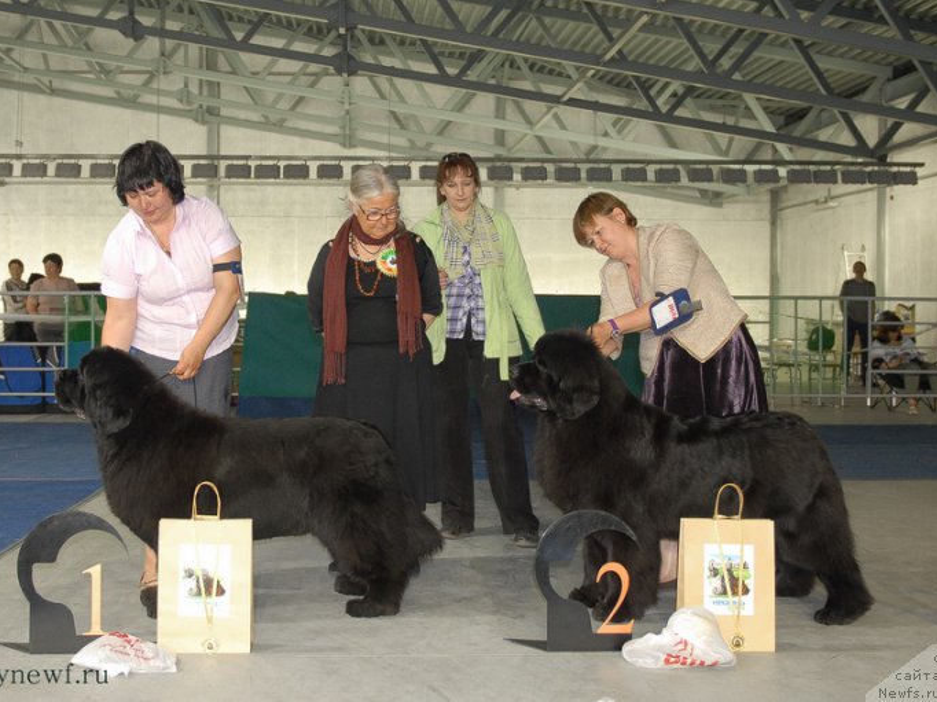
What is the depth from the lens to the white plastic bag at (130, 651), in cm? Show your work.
Edge pixels: (71, 658), (176, 657)
Physical span across the view ≈ 30.0 cm
Apparent span = √((176 - 71)² + (658 - 657)²) = 105 px
Focal length ≈ 1000 px
Depth = focal length × physical span / apparent span = 1000 × 30.0 / 105 = 285.7 cm
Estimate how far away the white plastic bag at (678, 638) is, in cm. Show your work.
Edge pixels: (621, 655), (734, 651)
Physical span across the view ≈ 32.9 cm
Apparent span = √((734 - 621)² + (655 - 651)²) = 113 px
Depth = focal length × physical span / apparent span = 1000 × 32.9 / 113 = 291.2 cm
